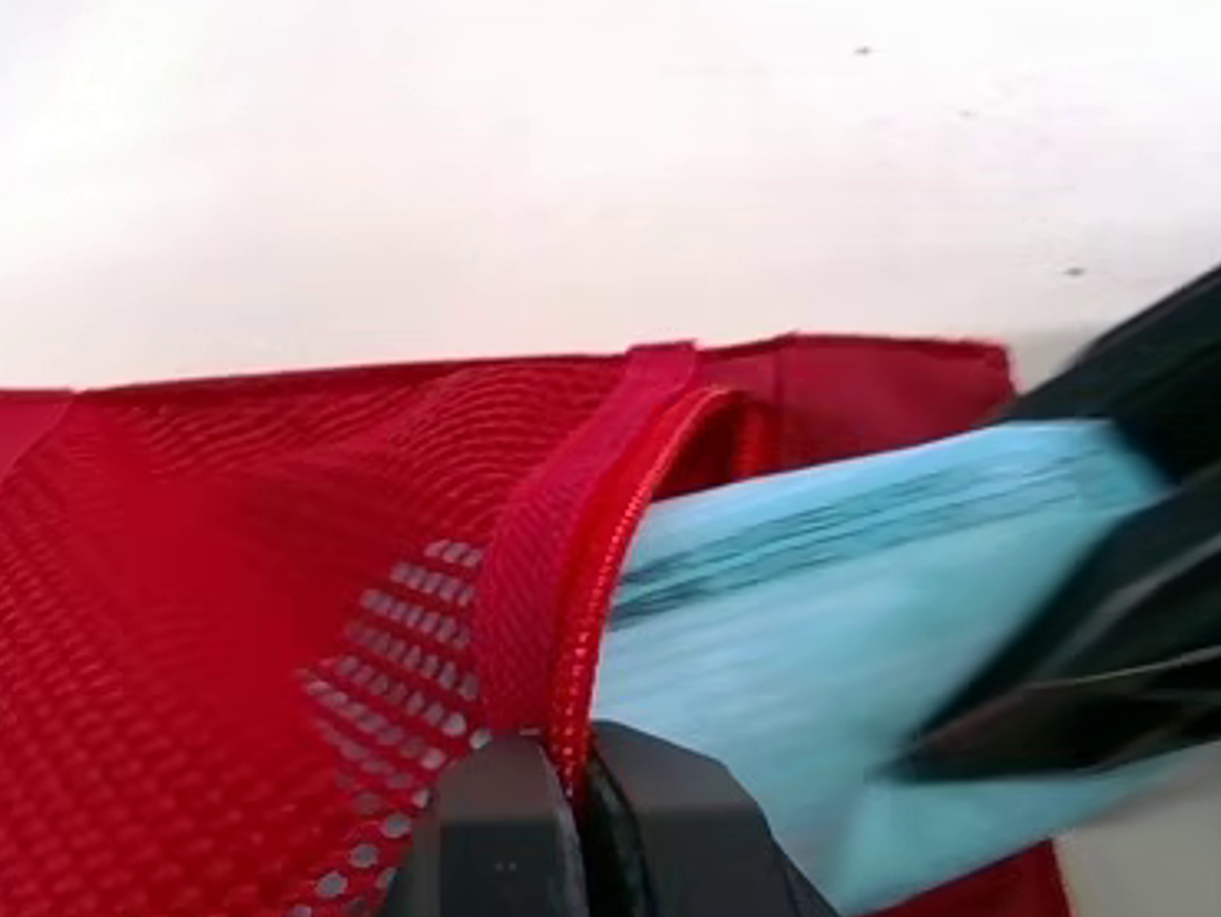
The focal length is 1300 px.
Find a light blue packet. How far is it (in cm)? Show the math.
Location: (795, 617)
Endpoints: (846, 460), (941, 883)
Span in the image = sqrt((941 - 846)^2 + (883 - 460)^2) = 434 px
True span: about 4.4 cm
Distance from the camera = focal length * true span / span in the image = 1300 * 4.4 / 434 = 13.2 cm
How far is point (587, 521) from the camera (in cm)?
11.7
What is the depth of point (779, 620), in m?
0.122
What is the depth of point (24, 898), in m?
0.158
